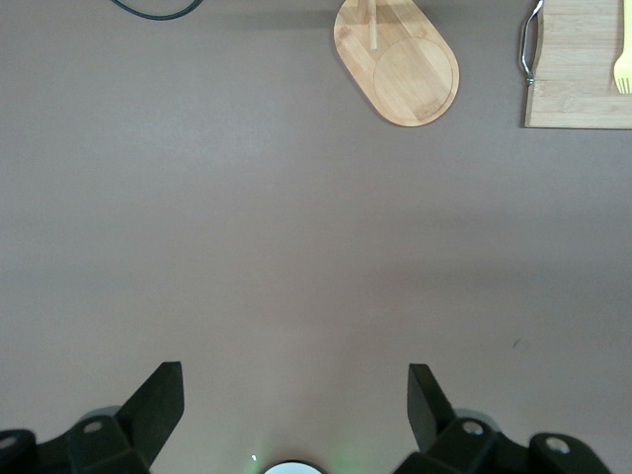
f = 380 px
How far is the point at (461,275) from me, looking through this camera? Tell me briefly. The point at (461,275) lies at roughly 0.637 m from the camera.
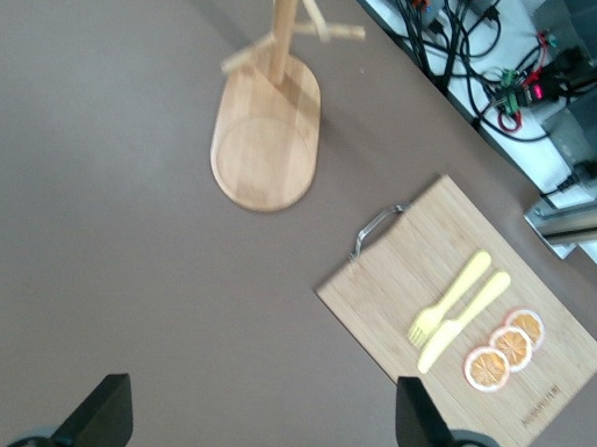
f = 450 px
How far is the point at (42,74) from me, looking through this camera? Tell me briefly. The point at (42,74) lies at roughly 0.586 m from the camera.
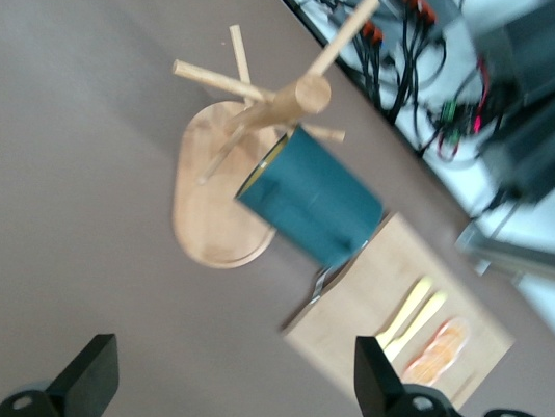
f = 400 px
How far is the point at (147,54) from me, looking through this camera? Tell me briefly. The point at (147,54) lies at roughly 0.492 m from the camera.
